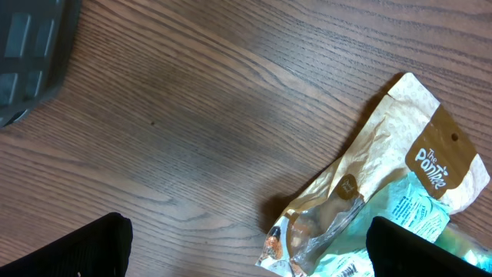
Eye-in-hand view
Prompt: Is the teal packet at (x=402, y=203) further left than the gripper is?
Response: nope

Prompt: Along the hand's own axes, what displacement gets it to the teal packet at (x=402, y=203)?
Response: right by 12.6 cm; down by 6.2 cm; forward by 8.5 cm

